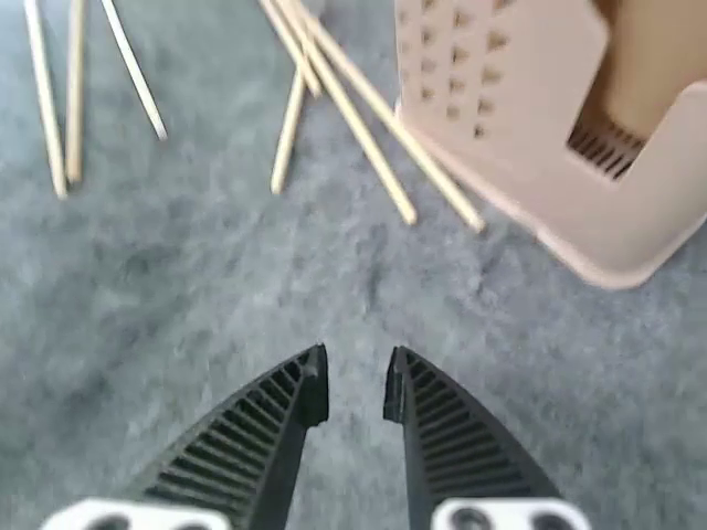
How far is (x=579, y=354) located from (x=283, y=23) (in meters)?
0.242

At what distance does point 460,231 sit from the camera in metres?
0.224

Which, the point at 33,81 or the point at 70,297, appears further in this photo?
the point at 33,81

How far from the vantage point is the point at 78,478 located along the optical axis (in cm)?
19.1

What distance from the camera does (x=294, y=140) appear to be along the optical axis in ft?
0.832

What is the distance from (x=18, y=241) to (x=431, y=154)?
0.202 m

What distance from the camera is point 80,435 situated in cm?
19.7

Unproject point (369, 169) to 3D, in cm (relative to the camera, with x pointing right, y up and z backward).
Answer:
(0.2, 4.7, -24.2)

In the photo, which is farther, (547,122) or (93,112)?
(93,112)

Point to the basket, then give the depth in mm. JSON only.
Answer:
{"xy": [520, 133], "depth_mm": 187}

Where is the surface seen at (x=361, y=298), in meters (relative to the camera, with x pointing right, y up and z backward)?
(-0.001, -0.014, -0.214)

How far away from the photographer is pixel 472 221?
8.83 inches

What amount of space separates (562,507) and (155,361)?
176mm

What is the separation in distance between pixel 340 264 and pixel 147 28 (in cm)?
20.4

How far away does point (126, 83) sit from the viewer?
28.1 centimetres

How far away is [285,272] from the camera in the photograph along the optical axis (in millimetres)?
222

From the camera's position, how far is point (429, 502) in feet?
0.268

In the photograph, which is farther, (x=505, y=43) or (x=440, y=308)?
(x=440, y=308)
